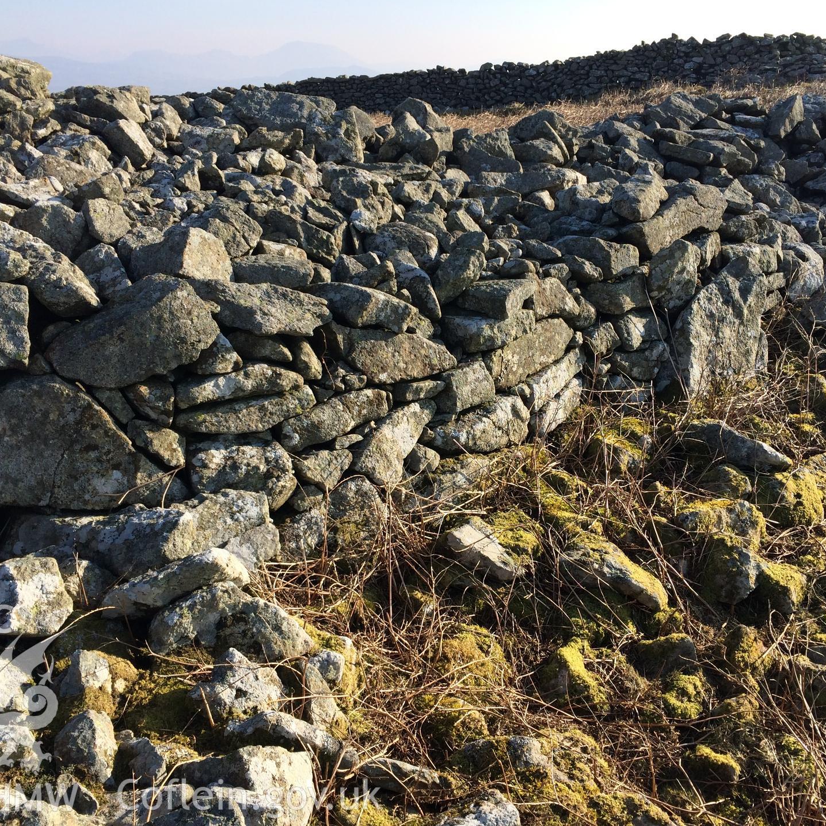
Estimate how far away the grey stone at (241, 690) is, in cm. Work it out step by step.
Edge pixels: (211, 724), (269, 667)
Physical size ~ 29.0 cm
Size in the image = sqrt((269 - 211)**2 + (724 - 667)**2) = 81 px
Focal length ~ 800 px
Depth = focal length * physical size / size in the image = 800 * 29.0 / 81 = 286.4 cm
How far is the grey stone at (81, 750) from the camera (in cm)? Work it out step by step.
Edge pixels: (92, 709), (92, 779)
Physical size ~ 21.8 cm
Size in the image = 779 - 709 = 70 px
Depth = focal length * physical size / size in the image = 800 * 21.8 / 70 = 249.1 cm
